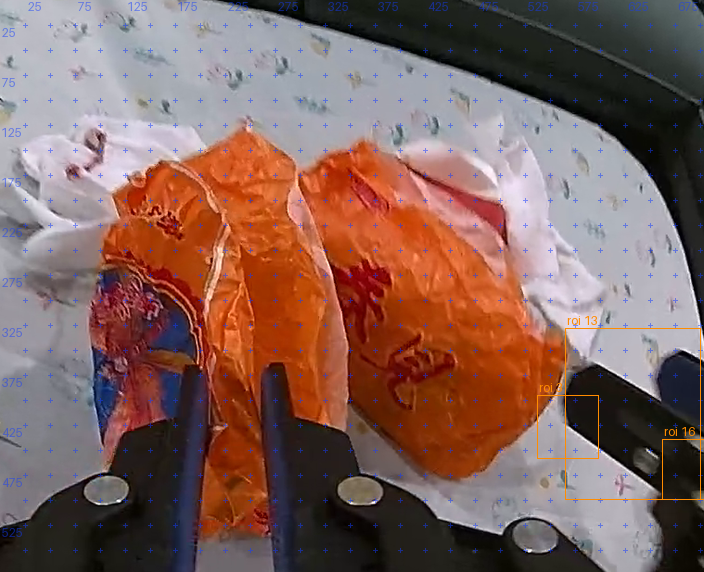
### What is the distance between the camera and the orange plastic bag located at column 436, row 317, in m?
roughly 0.197 metres

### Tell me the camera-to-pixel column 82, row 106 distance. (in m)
roughly 0.259 metres

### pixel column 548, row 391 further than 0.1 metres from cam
yes

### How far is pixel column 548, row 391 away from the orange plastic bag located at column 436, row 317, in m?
roughly 0.055 metres

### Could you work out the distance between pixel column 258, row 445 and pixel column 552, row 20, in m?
roughly 0.771 metres

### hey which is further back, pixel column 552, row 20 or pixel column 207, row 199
pixel column 552, row 20

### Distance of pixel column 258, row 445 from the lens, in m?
roughly 0.130 metres

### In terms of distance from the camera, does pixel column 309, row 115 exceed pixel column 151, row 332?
yes

